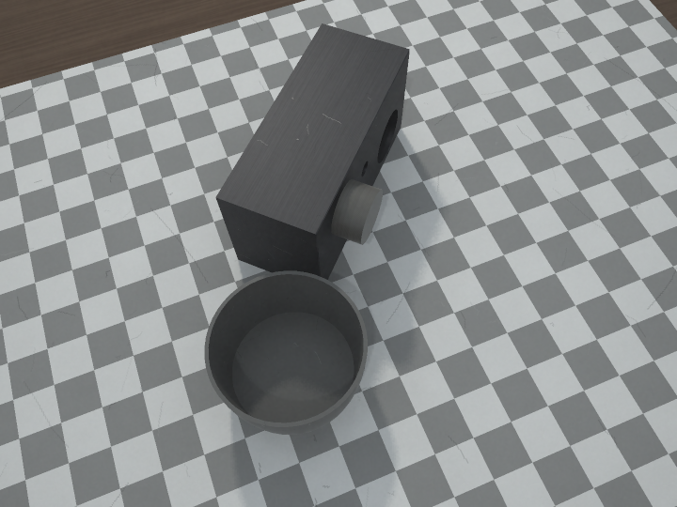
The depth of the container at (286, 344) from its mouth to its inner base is 0.04 m.
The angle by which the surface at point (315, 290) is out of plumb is 4 deg.
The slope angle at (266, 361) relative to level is 0 deg.
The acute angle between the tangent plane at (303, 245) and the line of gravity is 0 deg.
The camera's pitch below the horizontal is 63 deg.
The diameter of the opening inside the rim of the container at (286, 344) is 0.07 m.
